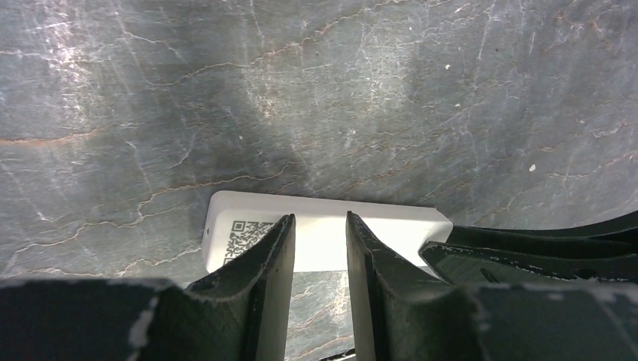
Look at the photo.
[request] What's the distance to the surface at x=256, y=70 from the camera position?
[reply] 13.5 centimetres.
[request] between the surface at x=159, y=37 and the surface at x=557, y=213 which is further from camera
[reply] The farther one is the surface at x=557, y=213.
[request] depth from camera for the surface at x=583, y=150
[reply] It's roughly 27.7 centimetres from the lens.
[request] Which sits closer to the camera, the surface at x=502, y=97 or the surface at x=132, y=77, in this frame?
[reply] Looks like the surface at x=132, y=77.
[request] What's the spatial distance between the surface at x=502, y=97 and the surface at x=557, y=213?
[reply] roughly 17.2 centimetres
[request] how far away is the surface at x=572, y=29 from the camera in this shot
[reply] Close to 20.5 centimetres.
[request] I need the actual distance from the surface at x=583, y=150 to the surface at x=132, y=77, not the on-screen one.
[reply] Somewhere around 33.5 centimetres.
[request] dist the surface at x=159, y=37 to the surface at x=572, y=29?
[reply] Roughly 24.0 centimetres.
